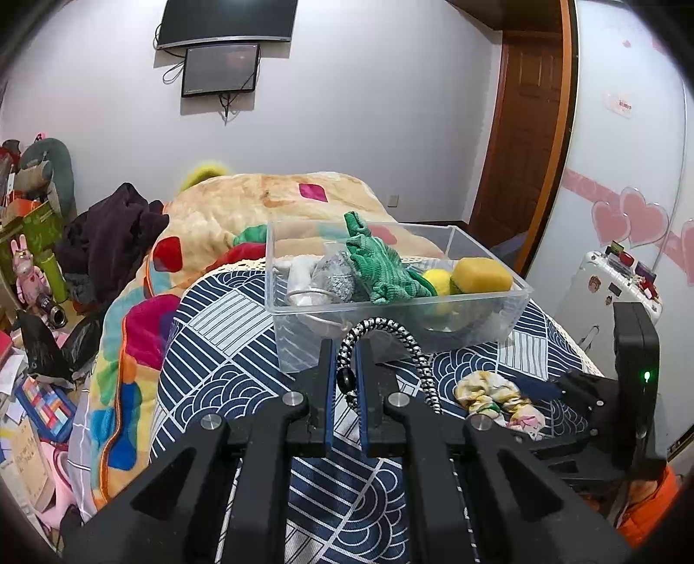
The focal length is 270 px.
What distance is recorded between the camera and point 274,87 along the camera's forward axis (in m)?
1.132

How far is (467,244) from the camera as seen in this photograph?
1.065ft

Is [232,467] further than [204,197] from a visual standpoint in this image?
No

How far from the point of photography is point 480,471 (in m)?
0.050

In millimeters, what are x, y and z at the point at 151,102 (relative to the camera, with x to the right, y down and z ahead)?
(-1019, -926, 860)

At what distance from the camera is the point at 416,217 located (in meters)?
2.084

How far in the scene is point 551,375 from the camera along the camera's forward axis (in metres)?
0.226

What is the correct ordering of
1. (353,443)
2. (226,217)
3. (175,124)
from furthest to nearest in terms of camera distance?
(175,124) → (226,217) → (353,443)

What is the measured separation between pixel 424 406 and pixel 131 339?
479 millimetres

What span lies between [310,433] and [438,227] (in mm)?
327

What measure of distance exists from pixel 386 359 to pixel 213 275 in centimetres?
23.7

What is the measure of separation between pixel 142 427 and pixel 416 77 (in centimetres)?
207.8

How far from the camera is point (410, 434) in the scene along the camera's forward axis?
64 mm

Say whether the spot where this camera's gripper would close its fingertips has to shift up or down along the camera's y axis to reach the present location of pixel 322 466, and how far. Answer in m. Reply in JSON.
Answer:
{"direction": "down", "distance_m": 0.088}

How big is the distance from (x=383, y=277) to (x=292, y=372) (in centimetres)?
10.9

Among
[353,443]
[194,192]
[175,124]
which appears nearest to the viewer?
[353,443]

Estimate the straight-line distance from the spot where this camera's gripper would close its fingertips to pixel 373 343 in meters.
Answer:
0.083

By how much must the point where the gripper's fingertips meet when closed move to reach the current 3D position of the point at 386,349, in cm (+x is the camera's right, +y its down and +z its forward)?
(3.3, 2.4, 8.9)

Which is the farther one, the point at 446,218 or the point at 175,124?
the point at 446,218

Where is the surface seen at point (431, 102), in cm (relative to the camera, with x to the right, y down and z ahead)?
(59.8, -127.3, 153.4)

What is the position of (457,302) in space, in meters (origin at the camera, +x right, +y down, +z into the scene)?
(0.088, 0.017, 0.202)

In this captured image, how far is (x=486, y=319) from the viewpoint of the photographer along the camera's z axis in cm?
23.1

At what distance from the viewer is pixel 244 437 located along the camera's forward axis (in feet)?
0.215

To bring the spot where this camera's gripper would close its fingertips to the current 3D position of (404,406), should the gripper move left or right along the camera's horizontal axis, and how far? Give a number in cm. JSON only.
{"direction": "right", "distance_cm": 1.8}

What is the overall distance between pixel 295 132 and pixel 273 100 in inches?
9.31

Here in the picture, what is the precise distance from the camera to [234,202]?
655 millimetres

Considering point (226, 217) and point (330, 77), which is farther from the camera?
point (330, 77)
